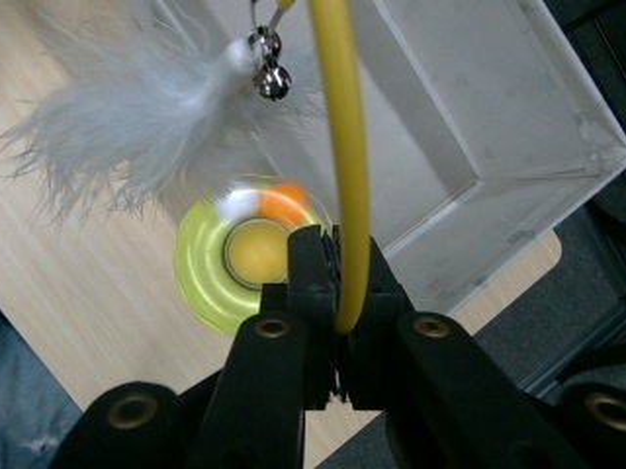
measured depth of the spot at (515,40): 0.41 m
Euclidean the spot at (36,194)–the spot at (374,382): 0.47 m
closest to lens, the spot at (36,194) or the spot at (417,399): the spot at (417,399)
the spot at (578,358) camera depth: 1.35 m
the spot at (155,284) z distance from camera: 0.46 m
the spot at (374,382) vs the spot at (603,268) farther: the spot at (603,268)
